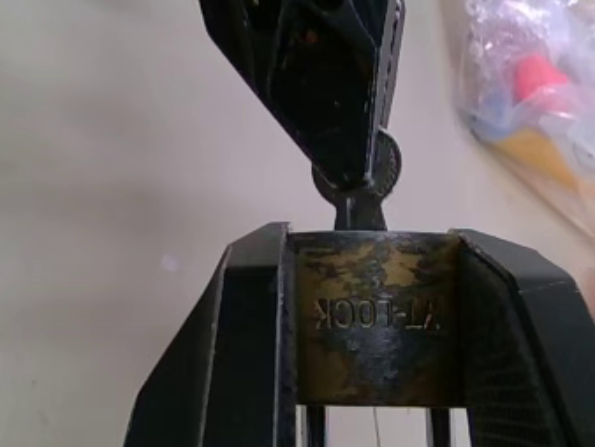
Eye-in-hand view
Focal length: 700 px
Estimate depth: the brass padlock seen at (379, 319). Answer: The depth of the brass padlock seen at (379, 319) is 93 millimetres.
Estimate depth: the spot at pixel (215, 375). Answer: The depth of the spot at pixel (215, 375) is 66 millimetres.
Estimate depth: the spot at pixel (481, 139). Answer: The depth of the spot at pixel (481, 139) is 427 millimetres.
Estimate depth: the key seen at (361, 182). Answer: The depth of the key seen at (361, 182) is 111 millimetres.
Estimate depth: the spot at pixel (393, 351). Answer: The depth of the spot at pixel (393, 351) is 93 millimetres.
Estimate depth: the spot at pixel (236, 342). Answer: The depth of the spot at pixel (236, 342) is 69 millimetres.
